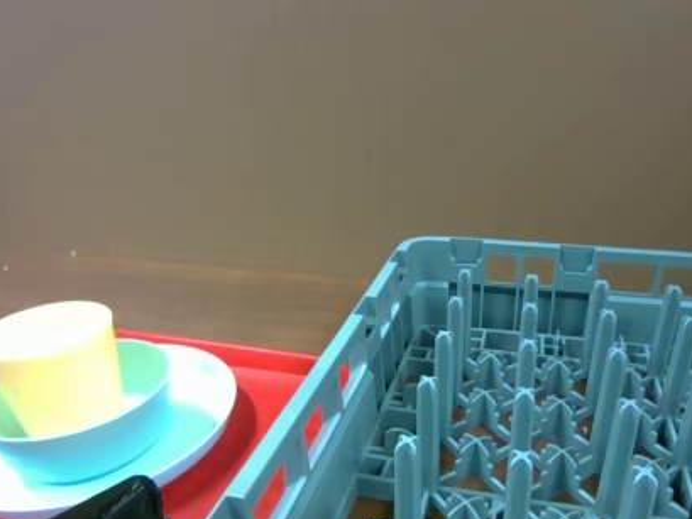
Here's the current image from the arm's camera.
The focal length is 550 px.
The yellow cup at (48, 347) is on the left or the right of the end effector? Left.
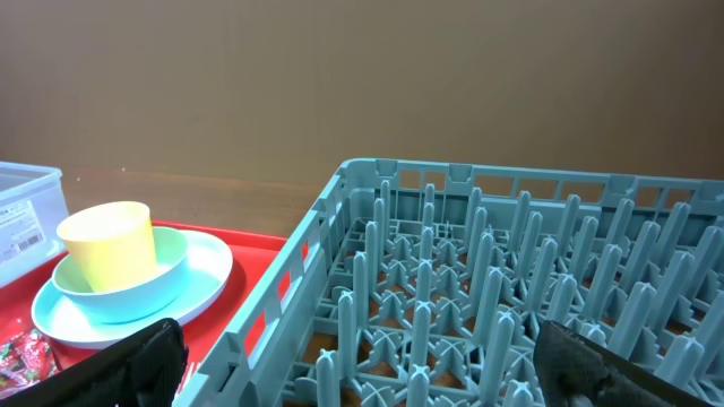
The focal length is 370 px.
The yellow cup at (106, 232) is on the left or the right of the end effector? Left.
